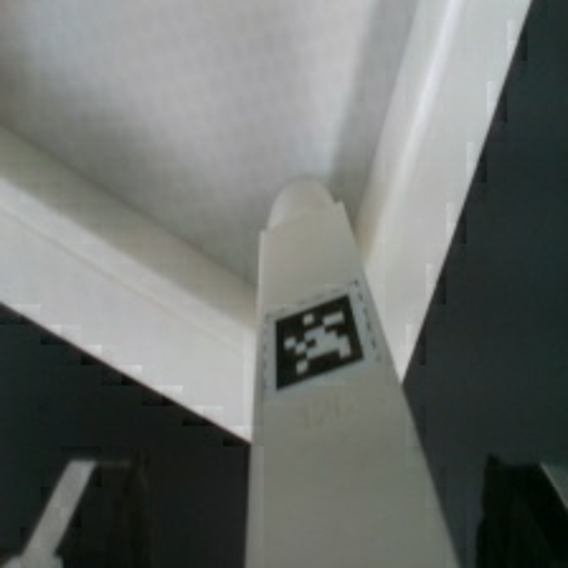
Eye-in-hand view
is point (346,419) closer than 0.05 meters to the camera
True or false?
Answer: False
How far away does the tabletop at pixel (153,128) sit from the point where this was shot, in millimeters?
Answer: Depth: 164 millimeters.
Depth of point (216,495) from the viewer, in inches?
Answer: Approximately 8.1 inches.
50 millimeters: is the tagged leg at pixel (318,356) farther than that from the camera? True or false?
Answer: True
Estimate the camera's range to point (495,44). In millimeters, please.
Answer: Around 135 millimeters.
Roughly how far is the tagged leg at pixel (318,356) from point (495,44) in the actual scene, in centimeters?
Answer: Roughly 9.3 centimeters.
